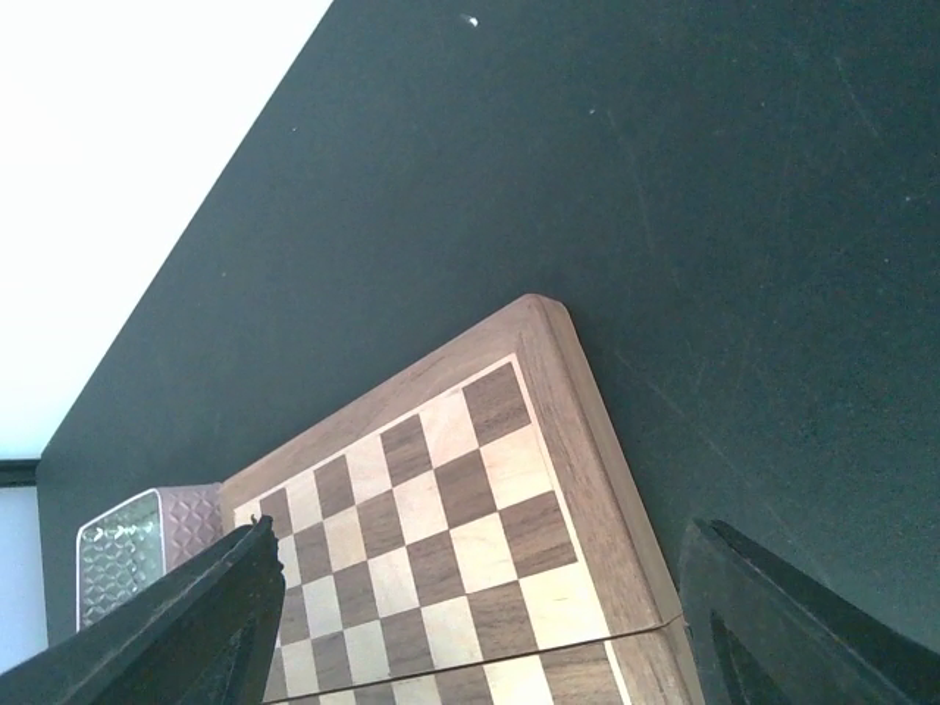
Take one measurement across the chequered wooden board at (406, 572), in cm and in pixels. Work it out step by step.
Real size ~ 12.1 cm
Endpoints: (361, 438), (439, 669)
Size in pixels = sqrt((439 - 361)**2 + (669 - 438)**2) = 244 px
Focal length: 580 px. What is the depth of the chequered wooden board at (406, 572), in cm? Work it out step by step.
Distance from the camera = focal length * real size / size in pixels = 580 * 12.1 / 244 = 28.8 cm
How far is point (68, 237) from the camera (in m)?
0.55
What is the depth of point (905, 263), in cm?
19.1
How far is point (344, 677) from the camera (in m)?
0.30
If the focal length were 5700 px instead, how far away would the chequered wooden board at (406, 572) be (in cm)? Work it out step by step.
Distance from the camera = focal length * real size / size in pixels = 5700 * 12.1 / 244 = 282.7 cm
